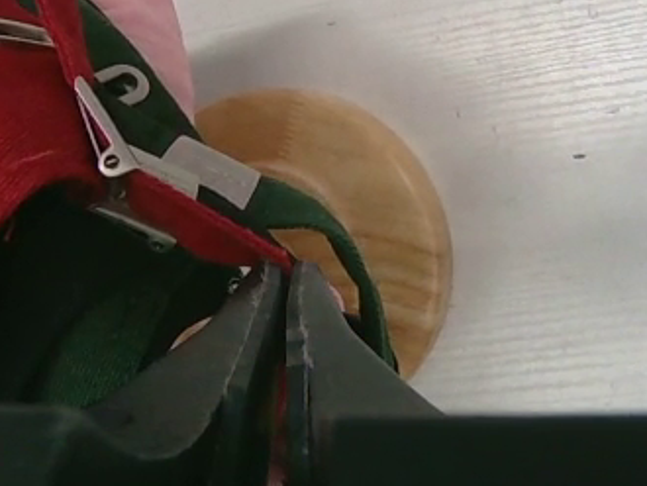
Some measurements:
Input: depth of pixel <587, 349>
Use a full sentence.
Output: The depth of pixel <587, 349> is 31.5 centimetres.
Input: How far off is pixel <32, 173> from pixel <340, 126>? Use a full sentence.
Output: A string stretched from pixel <340, 126> to pixel <32, 173> would measure 16.3 centimetres.
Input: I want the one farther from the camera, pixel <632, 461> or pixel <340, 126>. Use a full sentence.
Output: For pixel <632, 461> versus pixel <340, 126>, the deeper object is pixel <340, 126>.
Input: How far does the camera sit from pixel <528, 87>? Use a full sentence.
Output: The depth of pixel <528, 87> is 30.6 centimetres.
